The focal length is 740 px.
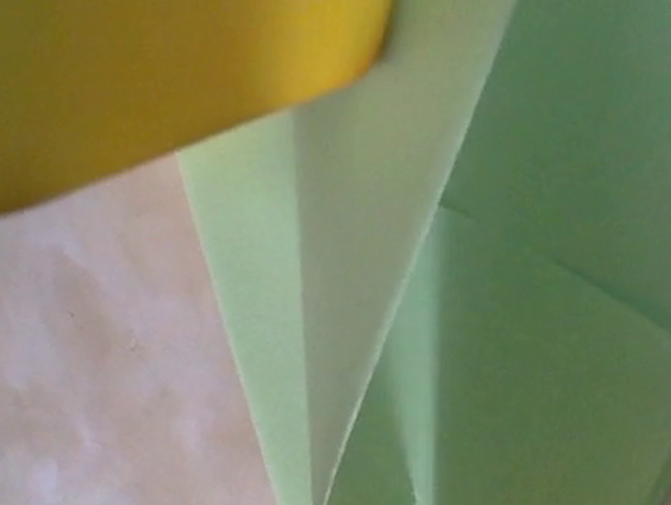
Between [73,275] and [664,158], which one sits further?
[73,275]

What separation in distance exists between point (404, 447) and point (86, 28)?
0.222ft

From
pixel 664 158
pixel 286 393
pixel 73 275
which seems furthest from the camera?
pixel 73 275

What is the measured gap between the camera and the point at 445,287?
88 mm

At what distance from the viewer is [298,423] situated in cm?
10.9

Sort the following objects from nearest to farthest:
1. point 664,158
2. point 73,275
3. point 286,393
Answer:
point 664,158 < point 286,393 < point 73,275

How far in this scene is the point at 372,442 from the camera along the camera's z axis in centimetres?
9.5

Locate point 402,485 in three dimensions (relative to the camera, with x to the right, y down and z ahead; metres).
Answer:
(0.009, 0.030, 0.093)

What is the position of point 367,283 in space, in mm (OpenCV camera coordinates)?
(4, 4, 95)

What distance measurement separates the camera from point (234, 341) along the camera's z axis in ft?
0.386

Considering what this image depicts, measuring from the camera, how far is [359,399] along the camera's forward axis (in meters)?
0.095

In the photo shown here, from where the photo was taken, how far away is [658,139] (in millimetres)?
74

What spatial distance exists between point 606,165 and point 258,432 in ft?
0.223

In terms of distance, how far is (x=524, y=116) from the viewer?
81 millimetres

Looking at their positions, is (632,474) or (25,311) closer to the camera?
(632,474)

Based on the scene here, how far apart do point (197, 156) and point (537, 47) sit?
0.195ft

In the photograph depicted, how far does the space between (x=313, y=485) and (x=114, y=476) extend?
56mm

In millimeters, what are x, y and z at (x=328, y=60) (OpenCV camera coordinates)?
(0, -15, 58)

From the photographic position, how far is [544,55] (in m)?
0.079

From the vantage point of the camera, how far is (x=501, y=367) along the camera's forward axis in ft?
0.277

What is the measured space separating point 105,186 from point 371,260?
0.211 feet

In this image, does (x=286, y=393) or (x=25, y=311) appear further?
(x=25, y=311)

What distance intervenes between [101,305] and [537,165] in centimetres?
9.1
